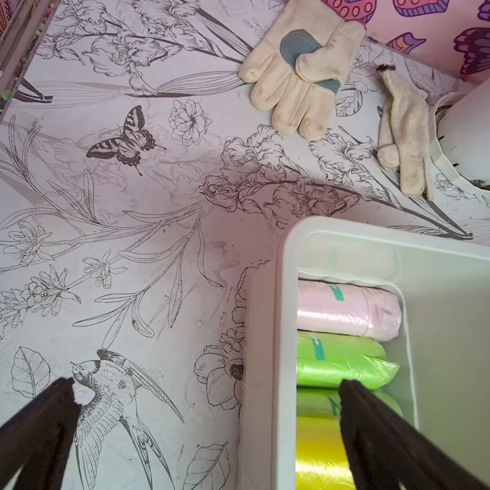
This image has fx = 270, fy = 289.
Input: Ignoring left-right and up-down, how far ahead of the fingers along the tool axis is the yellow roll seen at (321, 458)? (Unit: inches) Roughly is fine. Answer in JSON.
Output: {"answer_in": 2}
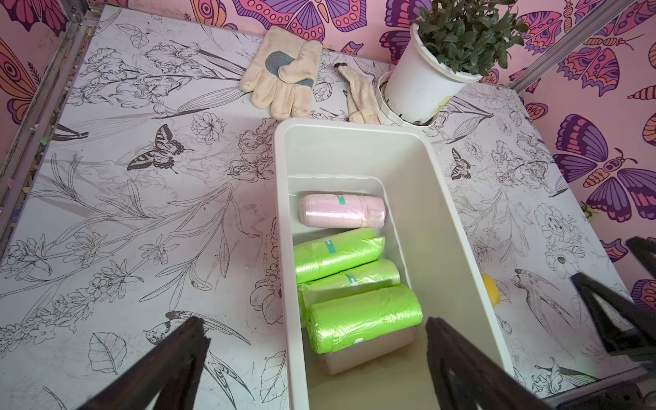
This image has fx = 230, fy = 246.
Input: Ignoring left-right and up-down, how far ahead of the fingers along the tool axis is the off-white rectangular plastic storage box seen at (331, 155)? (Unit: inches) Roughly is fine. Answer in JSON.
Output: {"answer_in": 9}
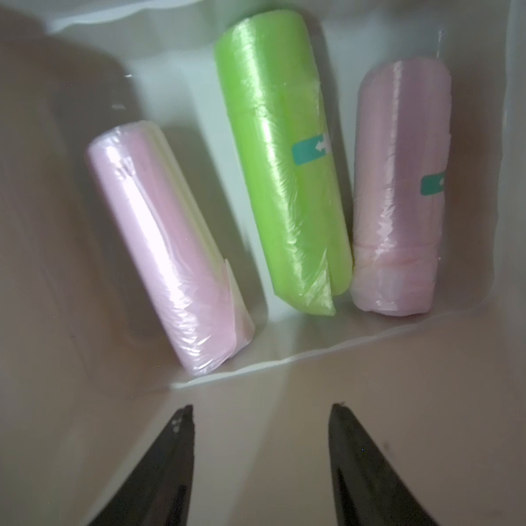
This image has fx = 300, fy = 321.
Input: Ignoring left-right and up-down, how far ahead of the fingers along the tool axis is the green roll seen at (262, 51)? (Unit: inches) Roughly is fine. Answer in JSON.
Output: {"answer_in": 4}
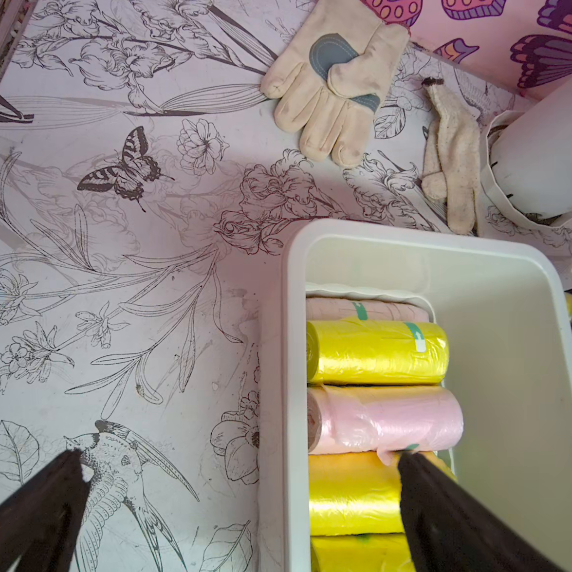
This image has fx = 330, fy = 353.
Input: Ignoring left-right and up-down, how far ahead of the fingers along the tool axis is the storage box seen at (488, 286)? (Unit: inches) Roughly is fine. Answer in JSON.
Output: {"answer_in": 7}
